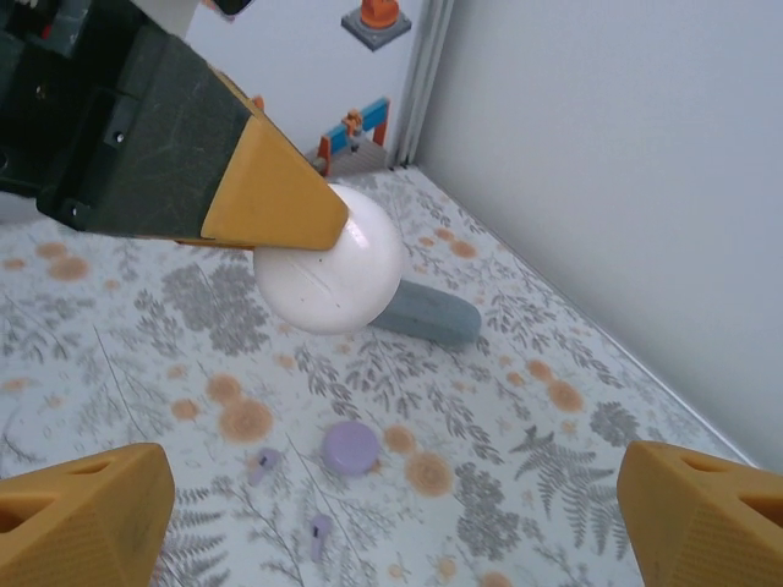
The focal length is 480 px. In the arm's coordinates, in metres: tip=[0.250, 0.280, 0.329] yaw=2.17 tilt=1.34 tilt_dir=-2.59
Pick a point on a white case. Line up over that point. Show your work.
White case: at (333, 273)
Going straight down, the gripper lands: below the picture
Gap right in the picture ≈ -0.018 m
Gap up in the picture ≈ 0.070 m
Picture right, in the arm's axes = (cos(yaw), sin(yaw)) = (cos(2.17), sin(2.17)) = (-0.564, 0.826)
Picture up, in the arm's axes = (-sin(yaw), cos(yaw)) = (-0.826, -0.564)
Move = gap right × picture right + gap up × picture up = -0.018 × (-0.564, 0.826) + 0.070 × (-0.826, -0.564) = (-0.048, -0.054) m
Goal = tip + move = (0.250, 0.280) + (-0.048, -0.054) = (0.202, 0.226) m
Length of the move = √((-0.048)² + (-0.054)²) = 0.072 m
Lined up already (within 0.02 m)? 0.072 ≥ 0.02, so no
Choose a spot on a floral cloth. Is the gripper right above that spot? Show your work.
Floral cloth: at (148, 368)
Going straight down, the gripper lands: below the picture
Gap right in the picture ≈ -0.182 m
Gap up in the picture ≈ 0.256 m
Picture right, in the arm's axes = (cos(yaw), sin(yaw)) = (cos(2.17), sin(2.17)) = (-0.564, 0.826)
Picture up, in the arm's axes = (-sin(yaw), cos(yaw)) = (-0.826, -0.564)
Move = gap right × picture right + gap up × picture up = -0.182 × (-0.564, 0.826) + 0.256 × (-0.826, -0.564) = (-0.109, -0.295) m
Goal = tip + move = (0.250, 0.280) + (-0.109, -0.295) = (0.141, -0.015) m
Length of the move = √((-0.109)² + (-0.295)²) = 0.314 m
Lined up (within 0.02 m)? 0.314 ≥ 0.02, so no
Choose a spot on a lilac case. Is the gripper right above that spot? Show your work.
Lilac case: at (351, 449)
Going straight down, the gripper lands: below the picture
Gap right in the picture ≈ 0.017 m
Gap up in the picture ≈ 0.185 m
Picture right, in the arm's axes = (cos(yaw), sin(yaw)) = (cos(2.17), sin(2.17)) = (-0.564, 0.826)
Picture up, in the arm's axes = (-sin(yaw), cos(yaw)) = (-0.826, -0.564)
Move = gap right × picture right + gap up × picture up = 0.017 × (-0.564, 0.826) + 0.185 × (-0.826, -0.564) = (-0.162, -0.090) m
Goal = tip + move = (0.250, 0.280) + (-0.162, -0.090) = (0.088, 0.190) m
Length of the move = √((-0.162)² + (-0.090)²) = 0.185 m
Lined up (within 0.02 m)? 0.185 ≥ 0.02, so no
